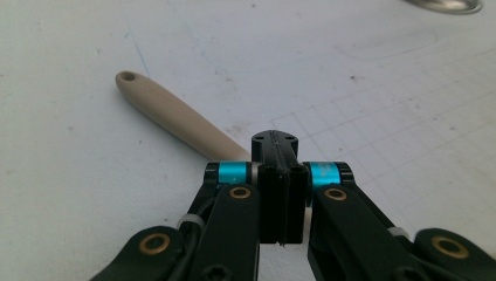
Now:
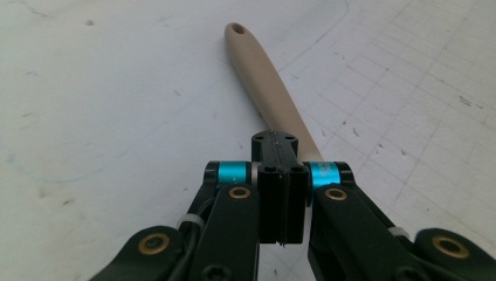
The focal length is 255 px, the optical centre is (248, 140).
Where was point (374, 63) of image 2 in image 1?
[447, 76]
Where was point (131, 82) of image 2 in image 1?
[273, 39]
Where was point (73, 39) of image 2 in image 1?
[242, 10]
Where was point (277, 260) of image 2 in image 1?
[343, 145]
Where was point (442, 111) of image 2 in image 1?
out of view
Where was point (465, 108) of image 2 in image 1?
out of view
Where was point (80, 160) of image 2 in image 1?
[237, 65]
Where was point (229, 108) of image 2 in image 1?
[331, 68]
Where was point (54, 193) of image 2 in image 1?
[221, 74]
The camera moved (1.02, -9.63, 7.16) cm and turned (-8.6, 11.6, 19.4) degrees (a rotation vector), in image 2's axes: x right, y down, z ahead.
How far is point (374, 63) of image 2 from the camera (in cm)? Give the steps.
Same point in image 1: (447, 76)
Lens distortion: small
Corrected for the turn = (447, 76) rotated by (8.6, -11.6, -19.4) degrees = (349, -8)
Shift in y = -8 − 63 = -71 px
Pixels from centre = -8 − 140 = -148 px
Depth = (focal length × move down − pixels from centre × move ahead) / shift = (255 × (-9.63) − (-148) × 7.16) / (-71) = (-2455.65 − (-1059.68)) / (-71) = -1395.97 / (-71) = 19.7 cm
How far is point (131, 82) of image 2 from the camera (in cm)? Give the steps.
Same point in image 1: (273, 39)
Lens distortion: small
Corrected for the turn = (273, 39) rotated by (8.6, -11.6, -19.4) degrees = (177, -4)
Shift in y = -4 − 82 = -86 px
Pixels from centre = -4 − 140 = -144 px
Depth = (focal length × move down − pixels from centre × move ahead) / shift = (255 × (-9.63) − (-144) × 7.16) / (-86) = (-2455.65 − (-1031.04)) / (-86) = -1424.61 / (-86) = 16.6 cm
